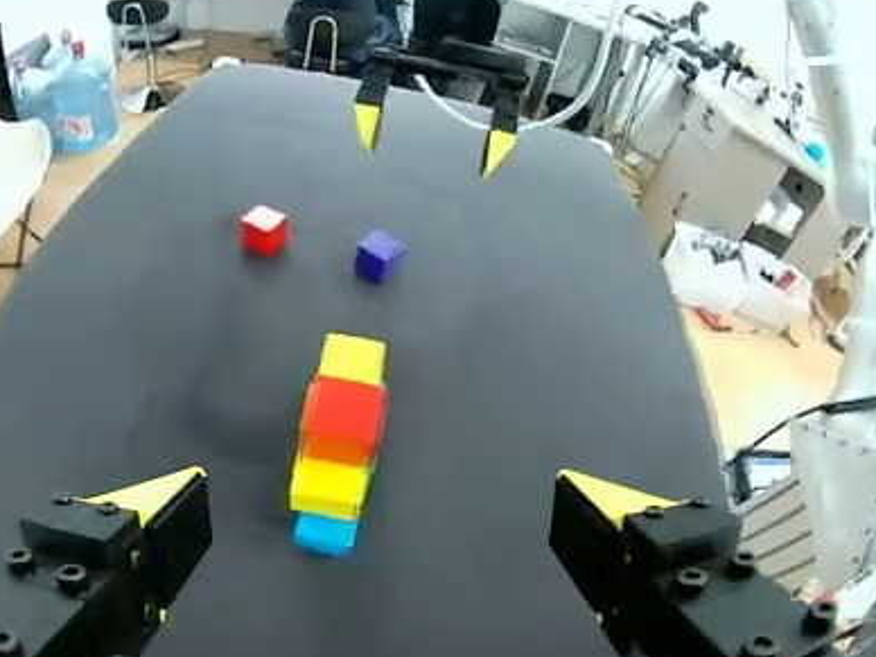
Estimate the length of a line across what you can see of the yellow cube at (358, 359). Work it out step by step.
Physical span: about 3.4 cm
Edge pixels: (321, 352), (383, 364)
Span in the image = sqrt((383 - 321)^2 + (364 - 352)^2) = 63 px
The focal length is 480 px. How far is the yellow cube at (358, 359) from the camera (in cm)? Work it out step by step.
Distance = focal length * physical span / span in the image = 480 * 3.4 / 63 = 25.9 cm
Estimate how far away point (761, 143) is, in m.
1.40
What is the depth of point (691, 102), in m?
1.67
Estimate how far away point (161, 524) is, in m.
0.08
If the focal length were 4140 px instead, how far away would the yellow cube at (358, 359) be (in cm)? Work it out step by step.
Distance = focal length * physical span / span in the image = 4140 * 3.4 / 63 = 223.4 cm
